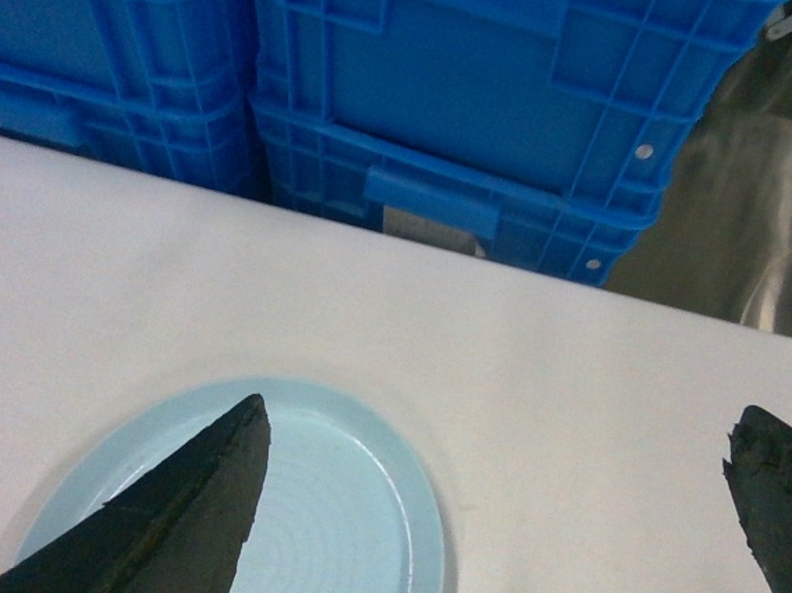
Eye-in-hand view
1. What is the separation between the fingertips and the large blue crate located at [557, 68]?
about 28.7 centimeters
